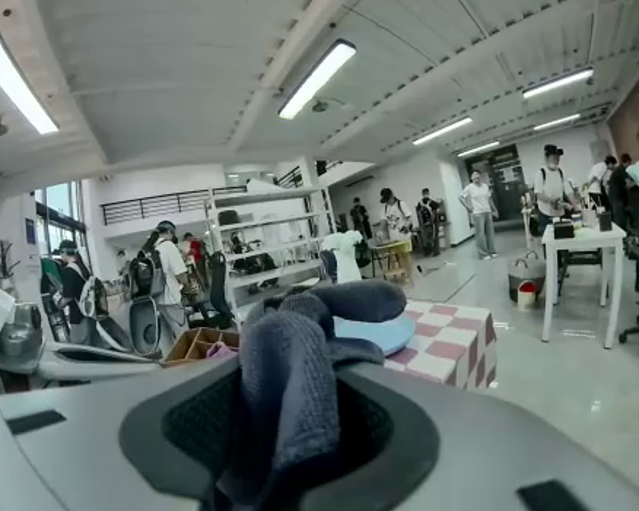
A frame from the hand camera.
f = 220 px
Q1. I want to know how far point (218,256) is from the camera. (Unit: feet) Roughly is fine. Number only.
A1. 8

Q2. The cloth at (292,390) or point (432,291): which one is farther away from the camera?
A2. point (432,291)

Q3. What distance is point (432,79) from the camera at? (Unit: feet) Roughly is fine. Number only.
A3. 8

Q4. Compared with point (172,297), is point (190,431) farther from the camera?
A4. no

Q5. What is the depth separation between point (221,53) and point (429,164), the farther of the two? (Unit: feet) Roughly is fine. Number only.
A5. 12

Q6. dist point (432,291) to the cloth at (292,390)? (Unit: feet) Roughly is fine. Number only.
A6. 11

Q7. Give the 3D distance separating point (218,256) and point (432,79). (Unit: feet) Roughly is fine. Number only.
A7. 12

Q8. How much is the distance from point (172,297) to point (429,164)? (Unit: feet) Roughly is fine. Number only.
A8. 19

